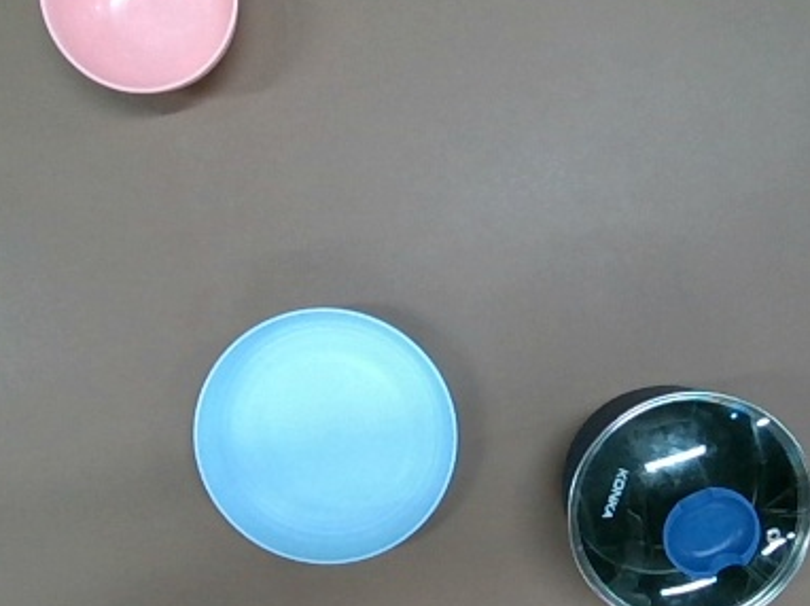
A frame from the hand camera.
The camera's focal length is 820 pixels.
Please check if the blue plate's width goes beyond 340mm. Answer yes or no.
No
